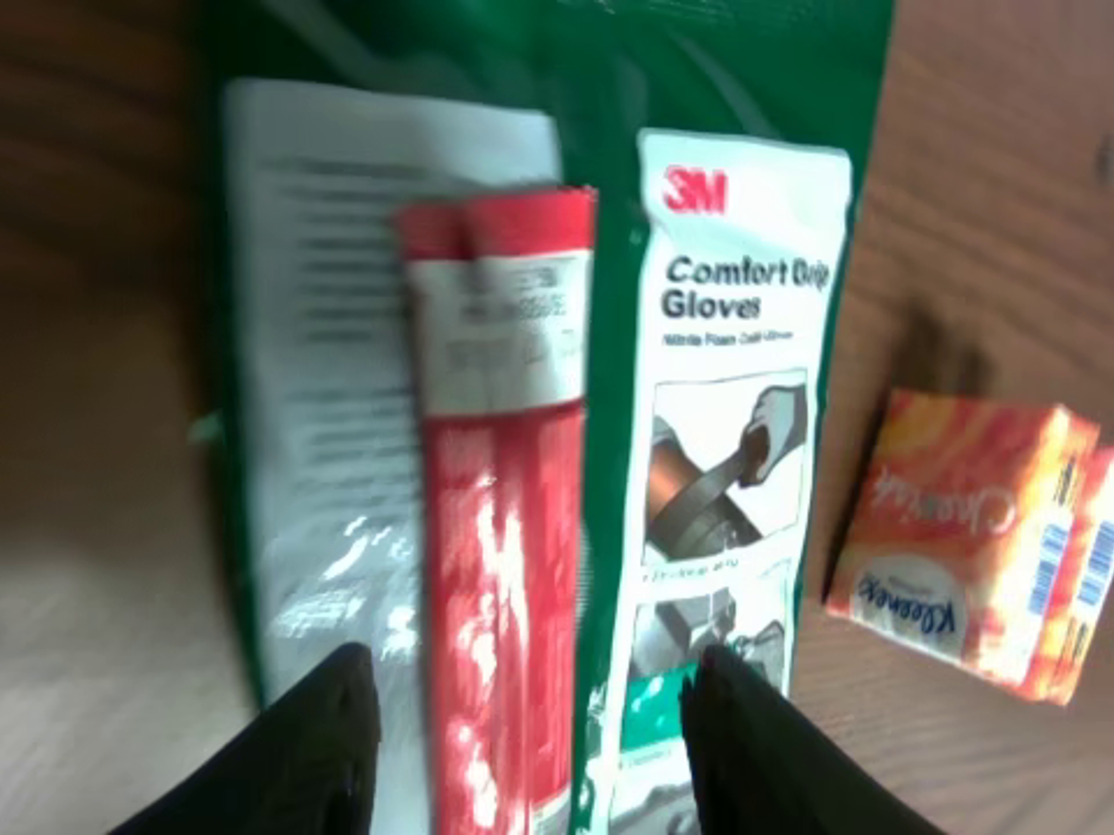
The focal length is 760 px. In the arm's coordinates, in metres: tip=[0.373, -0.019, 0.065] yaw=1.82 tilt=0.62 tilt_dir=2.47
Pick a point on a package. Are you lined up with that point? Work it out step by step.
Package: pixel (961, 525)
Spot straight below the gripper: (417, 602)
Offset right in the picture: about 0.154 m
Offset up in the picture: about -0.004 m
Picture right, in the arm's axes = (cos(yaw), sin(yaw)) = (cos(1.82), sin(1.82)) = (-0.247, 0.969)
Picture up, in the arm's axes = (-sin(yaw), cos(yaw)) = (-0.969, -0.247)
Move = offset right * picture right + offset up * picture up = 0.154 * (-0.247, 0.969) + (-0.004) * (-0.969, -0.247) = (-0.034, 0.150) m
Target = tip + move = (0.373, -0.019) + (-0.034, 0.150) = (0.339, 0.131) m
Length of the move = sqrt((-0.034)^2 + 0.150^2) = 0.154 m
Lined up (within 0.02 m)? 0.154 >= 0.02, so no
